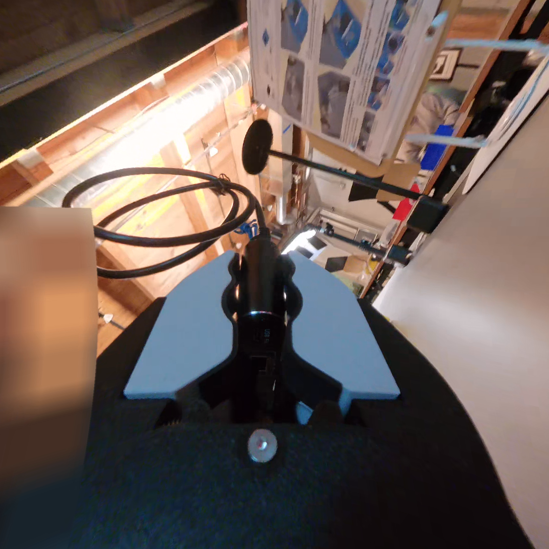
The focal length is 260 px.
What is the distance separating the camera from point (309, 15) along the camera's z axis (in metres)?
0.466

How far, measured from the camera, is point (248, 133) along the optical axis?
176.3 centimetres

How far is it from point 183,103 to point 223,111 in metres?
1.685

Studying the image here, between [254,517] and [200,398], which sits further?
[200,398]

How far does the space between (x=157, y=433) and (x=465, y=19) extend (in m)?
2.904

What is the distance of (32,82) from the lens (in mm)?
1518

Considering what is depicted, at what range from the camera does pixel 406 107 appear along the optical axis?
44.7cm

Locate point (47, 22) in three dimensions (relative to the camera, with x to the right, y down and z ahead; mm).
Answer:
(-1625, -1805, 1708)

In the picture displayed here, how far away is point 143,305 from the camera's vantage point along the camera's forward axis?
12.587 feet

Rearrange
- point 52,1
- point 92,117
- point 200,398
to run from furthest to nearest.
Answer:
point 92,117 → point 52,1 → point 200,398

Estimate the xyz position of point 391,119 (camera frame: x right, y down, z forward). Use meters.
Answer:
(0.214, -0.288, 0.477)

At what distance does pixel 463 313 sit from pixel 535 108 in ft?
1.024

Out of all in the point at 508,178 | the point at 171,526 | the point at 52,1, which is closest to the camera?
the point at 171,526

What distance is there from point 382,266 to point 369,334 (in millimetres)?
2809

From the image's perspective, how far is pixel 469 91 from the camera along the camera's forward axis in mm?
1334

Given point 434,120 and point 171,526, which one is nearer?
point 171,526

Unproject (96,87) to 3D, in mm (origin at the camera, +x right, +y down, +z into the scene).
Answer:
(-1039, -1091, 1412)

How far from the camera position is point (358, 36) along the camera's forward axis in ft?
1.418

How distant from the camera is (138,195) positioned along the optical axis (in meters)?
2.903

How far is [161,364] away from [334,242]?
4.021 m

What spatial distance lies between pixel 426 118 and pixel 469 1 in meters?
4.838

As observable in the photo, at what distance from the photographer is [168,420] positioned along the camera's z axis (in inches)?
2.41

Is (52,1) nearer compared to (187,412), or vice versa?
(187,412)
